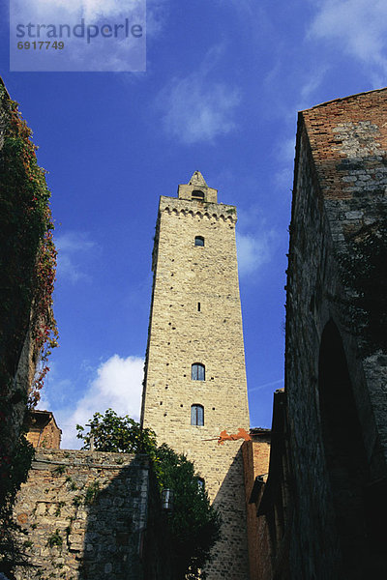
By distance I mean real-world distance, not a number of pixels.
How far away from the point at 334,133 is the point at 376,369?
3.65 metres

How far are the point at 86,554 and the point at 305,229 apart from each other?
6.46 meters

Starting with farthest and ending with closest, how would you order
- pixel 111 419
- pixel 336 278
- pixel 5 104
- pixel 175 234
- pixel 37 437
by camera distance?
pixel 175 234
pixel 37 437
pixel 111 419
pixel 5 104
pixel 336 278

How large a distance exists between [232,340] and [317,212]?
20064 millimetres

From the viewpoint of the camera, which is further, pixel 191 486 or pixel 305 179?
pixel 191 486

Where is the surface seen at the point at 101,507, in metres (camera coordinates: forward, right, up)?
(8.26, -1.65, -3.89)

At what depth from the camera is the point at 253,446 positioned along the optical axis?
19.7 metres

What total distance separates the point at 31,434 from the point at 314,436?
43.8 ft

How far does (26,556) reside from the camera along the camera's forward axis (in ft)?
24.3

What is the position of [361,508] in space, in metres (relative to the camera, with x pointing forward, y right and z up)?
(5.83, 2.12, -2.77)

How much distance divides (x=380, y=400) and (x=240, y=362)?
21008mm

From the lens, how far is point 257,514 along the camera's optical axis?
45.6 feet

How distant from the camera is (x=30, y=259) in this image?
7.86m

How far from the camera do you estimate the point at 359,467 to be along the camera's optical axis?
6137mm

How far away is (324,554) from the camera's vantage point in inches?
257

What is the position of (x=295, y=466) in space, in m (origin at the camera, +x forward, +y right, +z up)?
(9.03, 2.00, -3.46)

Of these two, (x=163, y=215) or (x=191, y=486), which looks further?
(x=163, y=215)

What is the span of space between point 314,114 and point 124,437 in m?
10.8

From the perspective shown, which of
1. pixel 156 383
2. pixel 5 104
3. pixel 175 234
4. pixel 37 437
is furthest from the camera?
pixel 175 234

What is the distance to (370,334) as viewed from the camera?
151 inches

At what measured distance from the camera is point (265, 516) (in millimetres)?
14781

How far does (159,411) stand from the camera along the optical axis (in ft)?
72.8

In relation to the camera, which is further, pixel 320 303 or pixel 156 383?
pixel 156 383
